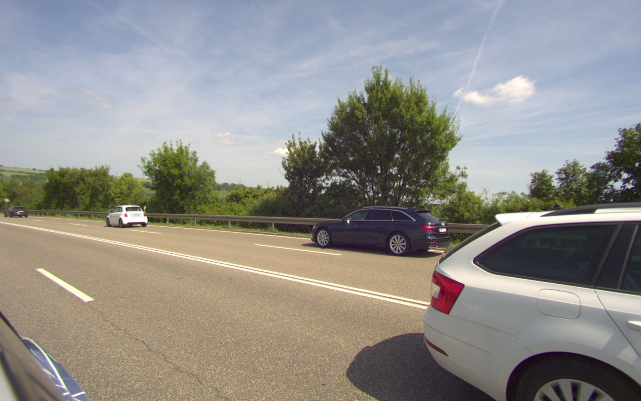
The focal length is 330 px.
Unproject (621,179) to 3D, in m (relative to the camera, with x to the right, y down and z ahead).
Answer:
(10.98, -0.68, 11.95)

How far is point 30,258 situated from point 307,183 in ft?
43.9

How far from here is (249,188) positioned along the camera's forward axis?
25.8 metres

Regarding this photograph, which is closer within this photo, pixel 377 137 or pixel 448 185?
pixel 448 185

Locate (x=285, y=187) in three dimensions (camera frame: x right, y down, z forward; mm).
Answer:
(-2122, -820, 23427)

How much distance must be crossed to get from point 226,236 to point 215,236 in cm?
73

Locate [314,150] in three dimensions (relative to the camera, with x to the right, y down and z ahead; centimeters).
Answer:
(-3, -279, 1960)

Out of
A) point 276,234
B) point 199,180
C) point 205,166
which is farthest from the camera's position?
point 205,166

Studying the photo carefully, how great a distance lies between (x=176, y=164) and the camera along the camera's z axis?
1180 inches

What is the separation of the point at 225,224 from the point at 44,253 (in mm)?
13763

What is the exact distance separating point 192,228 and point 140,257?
1324 centimetres

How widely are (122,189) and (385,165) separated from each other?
3422cm

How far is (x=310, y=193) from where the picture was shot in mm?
21391

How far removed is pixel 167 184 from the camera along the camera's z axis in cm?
3058

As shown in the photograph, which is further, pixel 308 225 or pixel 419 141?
pixel 308 225

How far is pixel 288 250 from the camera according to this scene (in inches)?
441

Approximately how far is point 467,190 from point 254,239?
9.79m

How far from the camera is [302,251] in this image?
1090cm

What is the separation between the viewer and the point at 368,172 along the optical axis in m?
17.2

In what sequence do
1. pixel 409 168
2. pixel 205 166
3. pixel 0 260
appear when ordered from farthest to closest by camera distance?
pixel 205 166 > pixel 409 168 > pixel 0 260

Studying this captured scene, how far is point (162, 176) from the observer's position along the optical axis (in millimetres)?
29853

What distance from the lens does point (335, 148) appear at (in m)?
18.7

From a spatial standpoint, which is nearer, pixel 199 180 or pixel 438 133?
pixel 438 133
